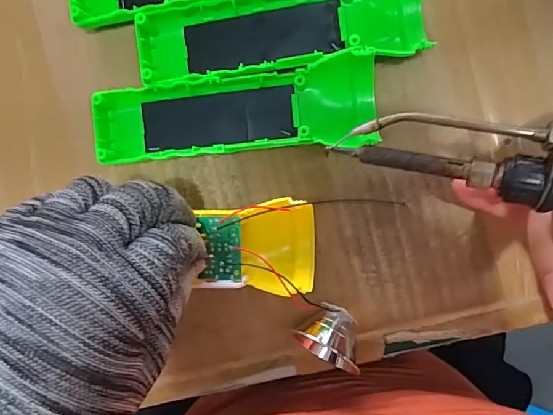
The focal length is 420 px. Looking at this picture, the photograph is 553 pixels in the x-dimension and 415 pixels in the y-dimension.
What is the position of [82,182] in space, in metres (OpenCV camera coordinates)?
(-0.082, -0.011, 0.178)

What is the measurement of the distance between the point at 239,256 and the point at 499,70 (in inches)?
7.34

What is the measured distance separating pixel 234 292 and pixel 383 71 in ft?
0.523

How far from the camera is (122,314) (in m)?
0.144

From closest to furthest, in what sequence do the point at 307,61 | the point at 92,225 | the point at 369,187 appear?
the point at 92,225
the point at 307,61
the point at 369,187

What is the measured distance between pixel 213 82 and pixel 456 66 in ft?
0.467

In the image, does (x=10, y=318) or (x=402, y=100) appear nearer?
(x=10, y=318)

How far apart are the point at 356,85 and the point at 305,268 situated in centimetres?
10.9

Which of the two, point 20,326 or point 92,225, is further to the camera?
point 92,225

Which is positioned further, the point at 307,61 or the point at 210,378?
the point at 210,378

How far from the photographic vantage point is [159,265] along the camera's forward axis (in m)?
0.162

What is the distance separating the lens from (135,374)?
0.511 feet

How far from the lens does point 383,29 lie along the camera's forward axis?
0.789 feet

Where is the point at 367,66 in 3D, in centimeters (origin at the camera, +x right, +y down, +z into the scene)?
(5.0, -7.8, 23.1)

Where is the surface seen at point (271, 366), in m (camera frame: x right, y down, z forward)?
(-0.003, 0.099, 0.259)

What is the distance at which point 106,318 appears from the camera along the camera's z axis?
0.139 m

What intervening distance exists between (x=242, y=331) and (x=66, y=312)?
0.136 m

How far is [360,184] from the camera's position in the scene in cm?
25.1

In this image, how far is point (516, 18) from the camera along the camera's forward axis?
245 mm

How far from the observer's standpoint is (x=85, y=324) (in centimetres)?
13.6

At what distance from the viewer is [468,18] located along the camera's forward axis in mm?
246

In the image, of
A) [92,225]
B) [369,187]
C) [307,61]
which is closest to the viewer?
[92,225]

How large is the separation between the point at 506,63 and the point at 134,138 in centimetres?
22.6
